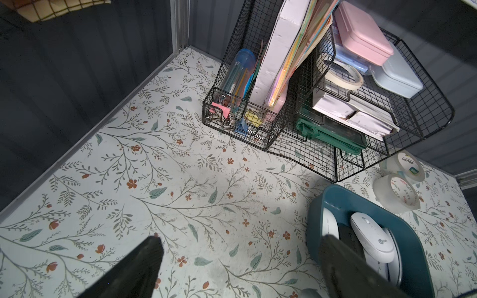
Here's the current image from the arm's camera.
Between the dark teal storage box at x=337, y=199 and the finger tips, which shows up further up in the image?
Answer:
the dark teal storage box at x=337, y=199
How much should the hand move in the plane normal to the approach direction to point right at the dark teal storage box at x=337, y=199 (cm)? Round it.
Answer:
24 to the right, 20 down
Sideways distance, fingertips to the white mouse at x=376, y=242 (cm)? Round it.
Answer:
29 to the right
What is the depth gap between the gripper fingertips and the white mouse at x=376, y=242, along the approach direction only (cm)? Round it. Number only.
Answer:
16
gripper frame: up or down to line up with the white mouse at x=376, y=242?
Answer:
down
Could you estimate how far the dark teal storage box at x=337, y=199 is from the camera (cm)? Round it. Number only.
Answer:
40
